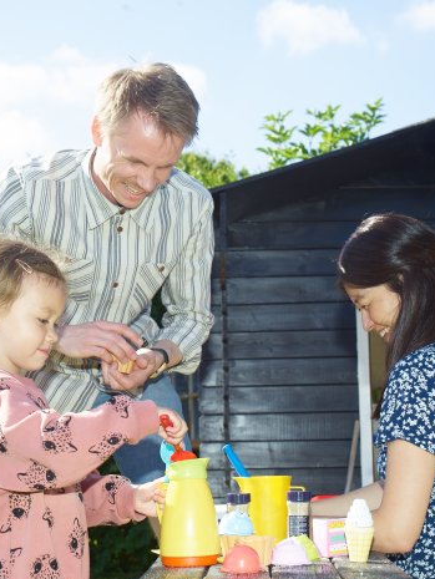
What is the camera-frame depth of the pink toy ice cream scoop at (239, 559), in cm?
201.6
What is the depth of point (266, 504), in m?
2.387
